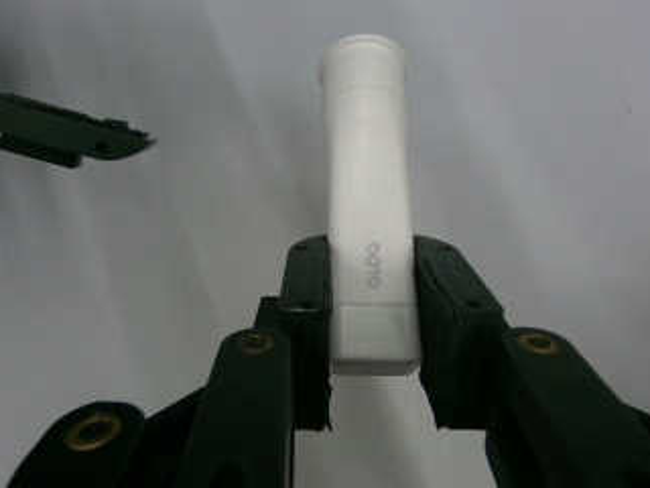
Quick one: depth of the surface at 271,74, in inches? No need to be exact. Leave out the unit. 8
Estimate how far from the lens the surface at 224,161 is. Measure in inches. No need to be exact. Leave out the unit. 8
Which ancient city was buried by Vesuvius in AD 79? Pompeii
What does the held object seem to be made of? Plastic
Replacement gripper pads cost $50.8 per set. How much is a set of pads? $50.8 per set
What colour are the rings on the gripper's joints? Gold
Camera-to-surface at 267,133 range, in inches? No need to be exact. Leave out the unit. 8
what depth is the white tube @ 366,214 at
Measure in inches. No need to be exact. Leave out the unit. 3
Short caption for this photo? Gripper holding a GLOO tube
